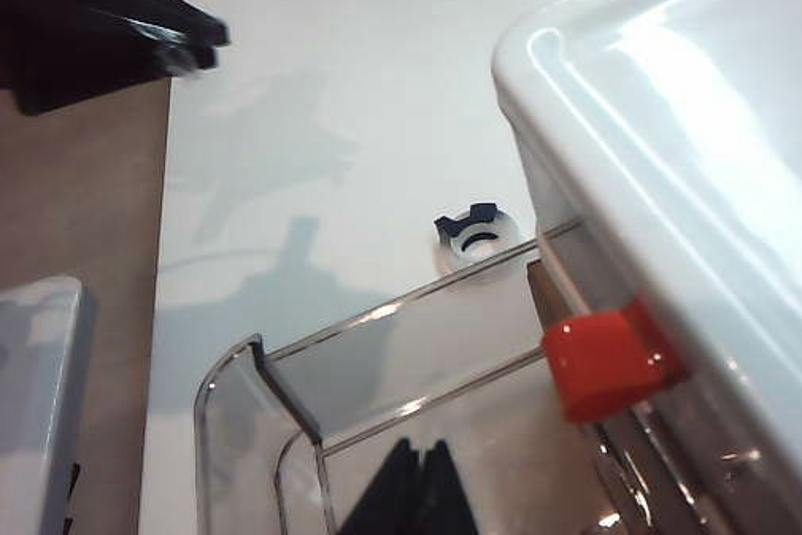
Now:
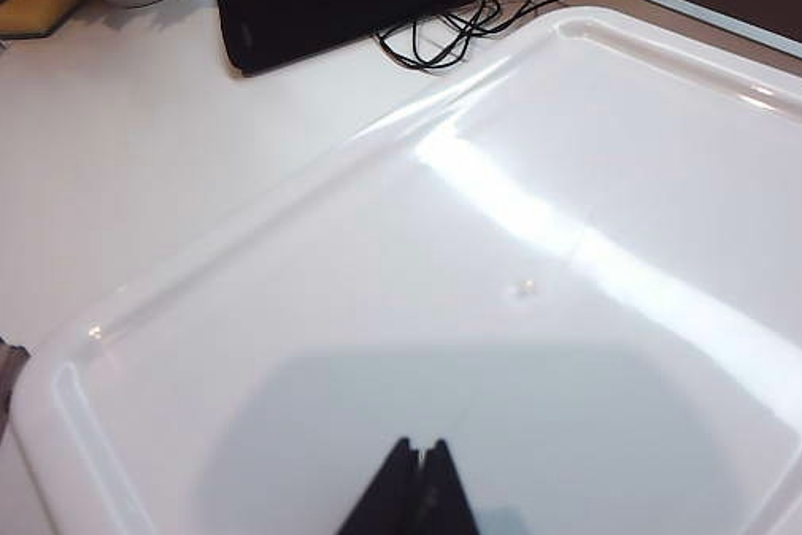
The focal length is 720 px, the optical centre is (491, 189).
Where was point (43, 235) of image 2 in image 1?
[355, 68]
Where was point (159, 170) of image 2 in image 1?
[460, 29]
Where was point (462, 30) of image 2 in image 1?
out of view
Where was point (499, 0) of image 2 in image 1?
out of view
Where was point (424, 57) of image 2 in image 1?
out of view
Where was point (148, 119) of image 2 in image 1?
out of view
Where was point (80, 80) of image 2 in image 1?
out of view
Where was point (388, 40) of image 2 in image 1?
out of view
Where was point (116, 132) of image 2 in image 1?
out of view
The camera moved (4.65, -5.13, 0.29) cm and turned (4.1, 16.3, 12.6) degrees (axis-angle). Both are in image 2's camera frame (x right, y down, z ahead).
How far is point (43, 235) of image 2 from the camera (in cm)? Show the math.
Same point in image 1: (355, 68)
Lens distortion: small
Corrected for the turn = (355, 68) rotated by (-4.1, -16.3, -12.6) degrees = (107, 170)
Disparity in y = 170 − 235 = -65 px
Pixels from centre = 170 − 189 = -19 px
Depth = (focal length × move down − pixels from centre × move ahead) ÷ disparity = (720 × (-5.13) − (-19) × 0.29) ÷ (-65) = (-3693.6 − (-5.51)) ÷ (-65) = -3688.09 ÷ (-65) = 56.7 cm
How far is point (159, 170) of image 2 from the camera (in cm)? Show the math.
Same point in image 1: (460, 29)
Lens distortion: small
Corrected for the turn = (460, 29) rotated by (-4.1, -16.3, -12.6) degrees = (219, 109)
Disparity in y = 109 − 170 = -61 px
Pixels from centre = 109 − 189 = -80 px
Depth = (focal length × move down − pixels from centre × move ahead) ÷ disparity = (720 × (-5.13) − (-80) × 0.29) ÷ (-61) = (-3693.6 − (-23.2)) ÷ (-61) = -3670.4 ÷ (-61) = 60.2 cm
